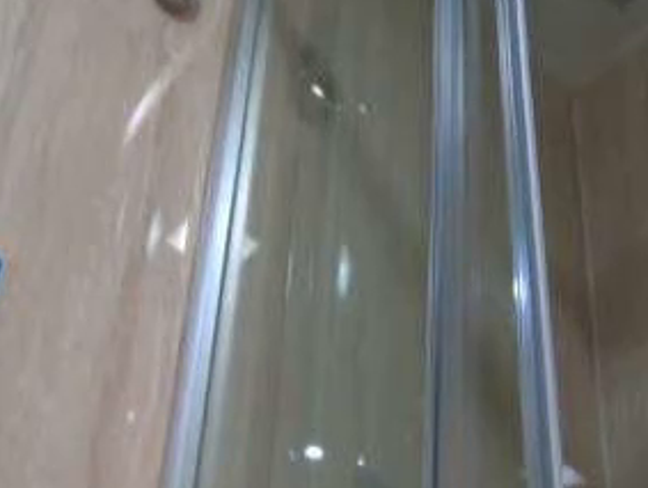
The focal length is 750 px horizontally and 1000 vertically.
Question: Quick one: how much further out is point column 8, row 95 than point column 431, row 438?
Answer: 31.3 centimetres

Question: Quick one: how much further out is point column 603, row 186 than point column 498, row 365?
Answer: 109.5 centimetres

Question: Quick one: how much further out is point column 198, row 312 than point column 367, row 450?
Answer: 29.1 centimetres

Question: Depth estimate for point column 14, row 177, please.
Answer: 83.8 centimetres

